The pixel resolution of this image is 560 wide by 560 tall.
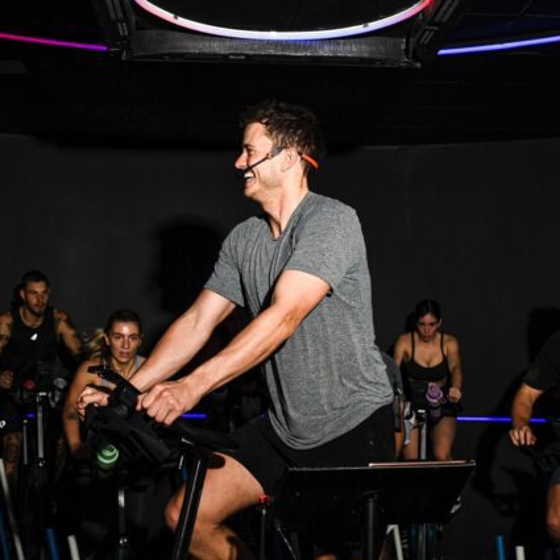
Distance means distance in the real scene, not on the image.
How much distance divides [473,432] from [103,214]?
3317mm

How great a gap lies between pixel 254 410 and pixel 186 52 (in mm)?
2670

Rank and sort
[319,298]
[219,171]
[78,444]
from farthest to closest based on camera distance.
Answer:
[219,171] → [78,444] → [319,298]

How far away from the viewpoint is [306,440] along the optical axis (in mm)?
2685

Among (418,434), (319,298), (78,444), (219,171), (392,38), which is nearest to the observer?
(319,298)

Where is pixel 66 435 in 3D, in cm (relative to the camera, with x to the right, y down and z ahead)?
(-111, 81, 515)

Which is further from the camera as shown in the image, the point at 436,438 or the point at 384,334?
the point at 384,334

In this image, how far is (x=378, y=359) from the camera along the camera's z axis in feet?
9.07

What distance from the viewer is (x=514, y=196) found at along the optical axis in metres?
7.65

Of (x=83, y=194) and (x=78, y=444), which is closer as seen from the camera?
(x=78, y=444)

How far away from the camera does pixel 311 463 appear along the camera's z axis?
8.72 feet

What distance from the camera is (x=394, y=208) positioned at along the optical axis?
26.1 feet

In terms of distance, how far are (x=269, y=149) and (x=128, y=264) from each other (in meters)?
5.15

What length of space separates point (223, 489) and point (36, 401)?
323cm

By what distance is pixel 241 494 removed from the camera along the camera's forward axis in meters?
2.77

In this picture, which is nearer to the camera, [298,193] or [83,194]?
[298,193]

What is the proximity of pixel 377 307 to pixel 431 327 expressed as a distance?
1.17 meters

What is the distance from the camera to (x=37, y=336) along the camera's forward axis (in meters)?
6.70

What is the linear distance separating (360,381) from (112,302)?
5241mm

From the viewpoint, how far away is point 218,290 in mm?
2972

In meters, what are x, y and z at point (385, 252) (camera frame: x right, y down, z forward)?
(0.85, -0.22, 7.99)

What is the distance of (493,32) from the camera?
5171 millimetres

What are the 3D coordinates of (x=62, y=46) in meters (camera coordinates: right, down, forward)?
(-1.17, -1.26, 5.35)
